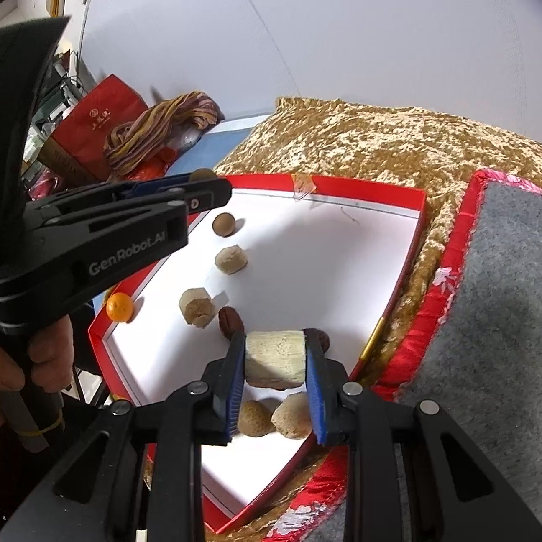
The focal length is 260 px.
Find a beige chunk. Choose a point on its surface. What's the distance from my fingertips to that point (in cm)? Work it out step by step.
Where the fingertips would meet: at (275, 347), depth ≈ 12.9 cm
Beige chunk: at (274, 355), depth ≈ 10.8 cm
Ahead = object depth − fingertip depth = 10.8 − 12.9 = -2.1 cm
Right of the fingertips ≈ -0.1 cm
Down from the fingertips ≈ -0.2 cm
Straight-line distance = √(ahead² + right² + down²) = √((-2.1)² + (-0.1)² + (-0.2)²) = 2.1 cm
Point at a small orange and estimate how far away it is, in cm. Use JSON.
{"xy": [118, 306], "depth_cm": 24.1}
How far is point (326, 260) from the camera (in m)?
0.195
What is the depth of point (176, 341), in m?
0.208
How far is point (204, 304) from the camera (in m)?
0.193
